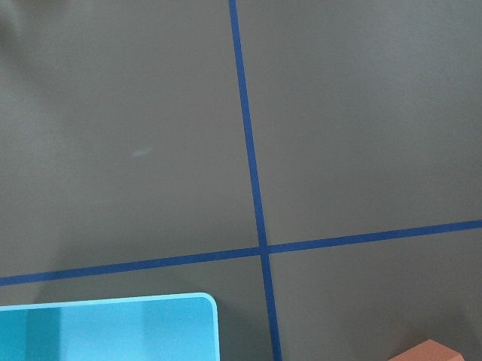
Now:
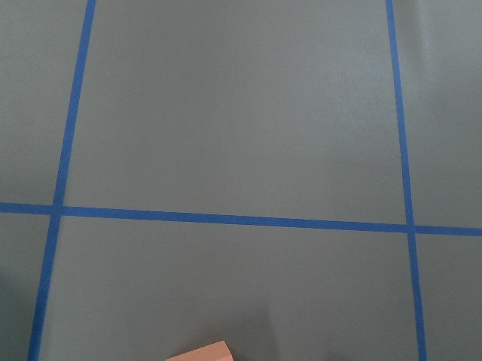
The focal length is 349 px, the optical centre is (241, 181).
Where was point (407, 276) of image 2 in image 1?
out of view
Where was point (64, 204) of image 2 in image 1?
[268, 244]
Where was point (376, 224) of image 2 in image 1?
out of view
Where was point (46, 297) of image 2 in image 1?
[276, 323]
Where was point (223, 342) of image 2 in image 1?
[432, 341]
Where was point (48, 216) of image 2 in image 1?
[259, 256]
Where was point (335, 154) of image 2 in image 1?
out of view
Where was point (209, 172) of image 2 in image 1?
[380, 193]
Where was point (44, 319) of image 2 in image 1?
[279, 341]
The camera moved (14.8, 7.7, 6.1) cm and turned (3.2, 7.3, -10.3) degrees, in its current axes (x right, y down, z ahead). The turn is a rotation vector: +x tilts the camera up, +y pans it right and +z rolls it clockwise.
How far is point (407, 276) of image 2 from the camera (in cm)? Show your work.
Match in image 1: out of view, so can't triangulate
Estimated depth: about 40.8 cm
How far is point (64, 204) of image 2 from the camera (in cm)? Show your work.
Match in image 1: (268, 244)
Lens distortion: small
With the camera's turn undone = (268, 244) rotated by (-3.2, -7.3, 10.3) degrees = (210, 264)
Disparity in x = 210 - 64 = 146 px
Pixels from centre = 210 - 241 = -31 px
Depth = (focal length * move right - pixels from centre * move ahead) / disparity = (349 * 14.8 - (-31) * 6.1) / 146 = (5165.2 - (-189.1)) / 146 = 5354.3 / 146 = 36.7 cm
